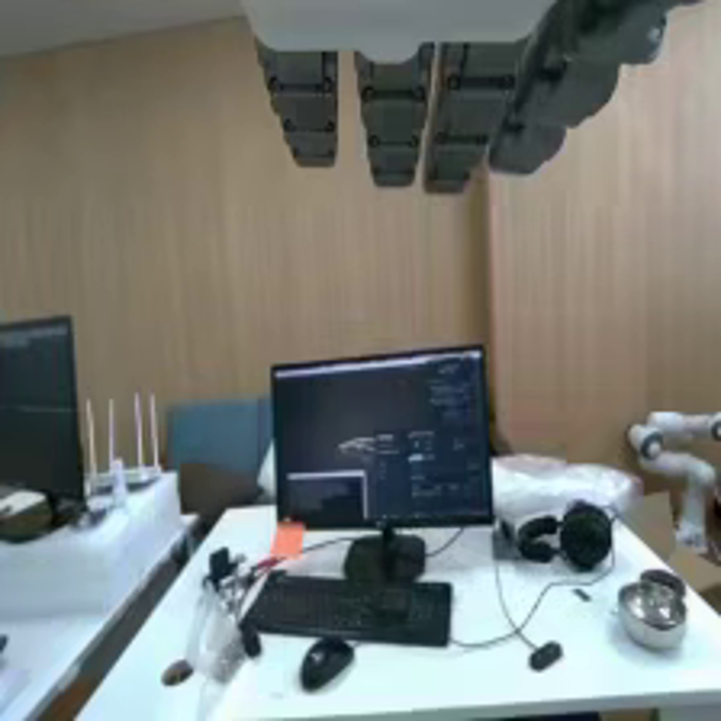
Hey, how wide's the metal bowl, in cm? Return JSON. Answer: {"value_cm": 10.9}
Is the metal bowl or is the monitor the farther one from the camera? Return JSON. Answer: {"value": "monitor"}
